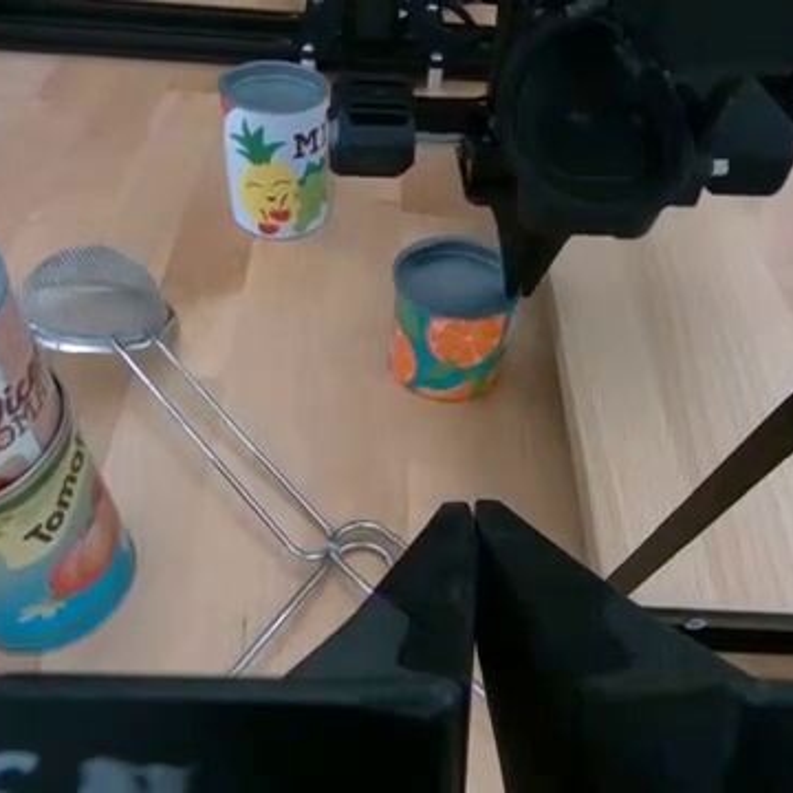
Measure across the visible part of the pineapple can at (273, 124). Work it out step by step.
True size ≈ 10.3 cm
Edge pixels: (272, 62), (276, 238)
Size in pixels = √((276 − 272)² + (238 − 62)²) = 176 px
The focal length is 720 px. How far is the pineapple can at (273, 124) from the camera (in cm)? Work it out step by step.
Distance = focal length × true size ÷ size in pixels = 720 × 10.3 ÷ 176 = 42.1 cm
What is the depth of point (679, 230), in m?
0.412
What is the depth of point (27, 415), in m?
0.206
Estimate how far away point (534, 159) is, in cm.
22.8
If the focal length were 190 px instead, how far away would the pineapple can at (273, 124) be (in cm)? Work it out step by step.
Distance = focal length × true size ÷ size in pixels = 190 × 10.3 ÷ 176 = 11.1 cm
